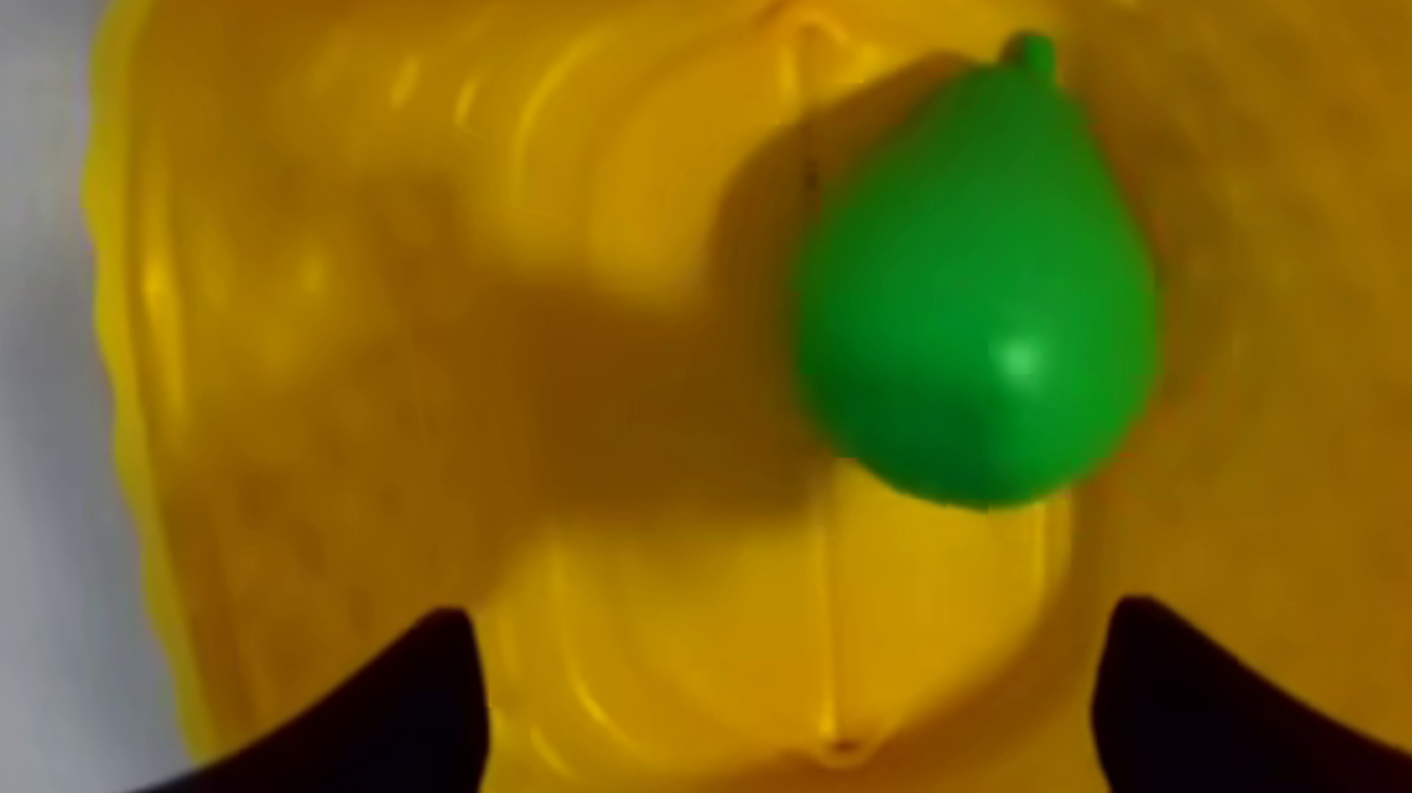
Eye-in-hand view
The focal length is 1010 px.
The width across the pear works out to 58 millimeters.
